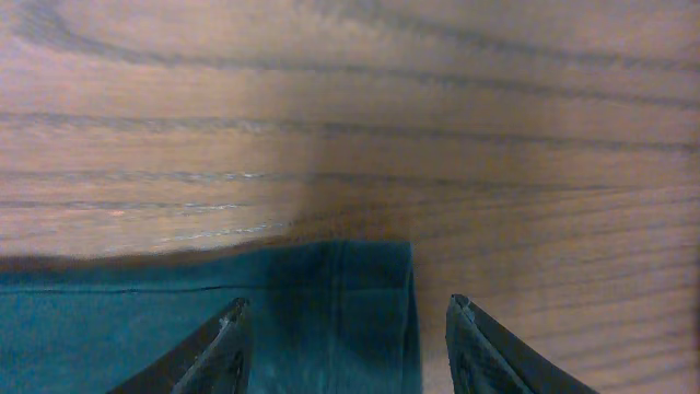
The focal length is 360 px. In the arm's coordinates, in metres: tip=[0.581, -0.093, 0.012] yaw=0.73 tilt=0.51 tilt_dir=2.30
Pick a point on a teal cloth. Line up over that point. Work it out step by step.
Teal cloth: pixel (95, 321)
Where the gripper would land: (346, 310)
Error right in the image ≈ -0.081 m
Error up in the image ≈ -0.005 m
Image right, in the arm's axes = (cos(yaw), sin(yaw)) = (cos(0.73), sin(0.73)) = (0.745, 0.667)
Image up, in the arm's axes = (-sin(yaw), cos(yaw)) = (-0.667, 0.745)
Move = error right · image right + error up · image up = -0.081 · (0.745, 0.667) + (-0.005) · (-0.667, 0.745) = (-0.057, -0.058) m
Goal = tip + move = (0.581, -0.093) + (-0.057, -0.058) = (0.524, -0.151) m
Length of the move = √((-0.057)² + (-0.058)²) = 0.081 m
Lined up before moving (within 0.02 m)? 0.081 ≥ 0.02, so no
